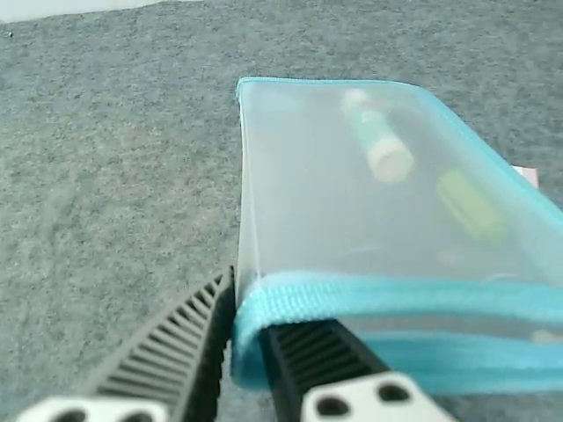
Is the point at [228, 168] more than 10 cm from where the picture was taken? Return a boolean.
true

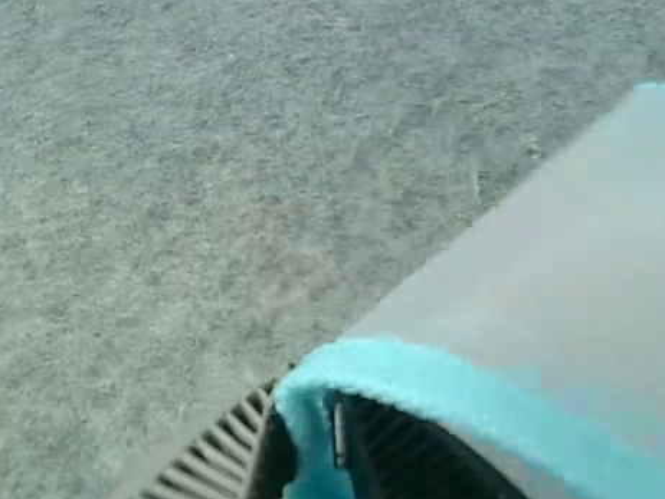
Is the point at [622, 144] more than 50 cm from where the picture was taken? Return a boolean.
false

